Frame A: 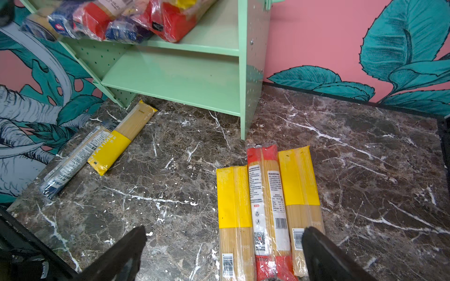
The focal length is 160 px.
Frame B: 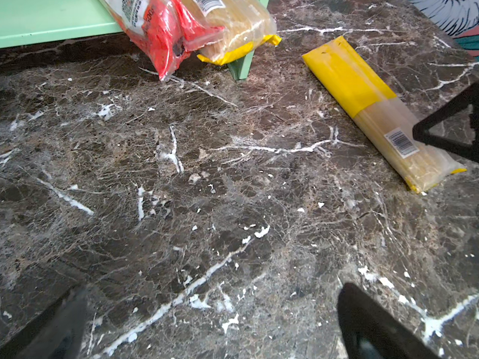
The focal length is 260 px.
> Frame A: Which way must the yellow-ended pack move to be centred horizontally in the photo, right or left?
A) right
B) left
A) right
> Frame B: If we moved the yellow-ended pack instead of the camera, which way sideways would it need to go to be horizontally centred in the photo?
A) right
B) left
B) left
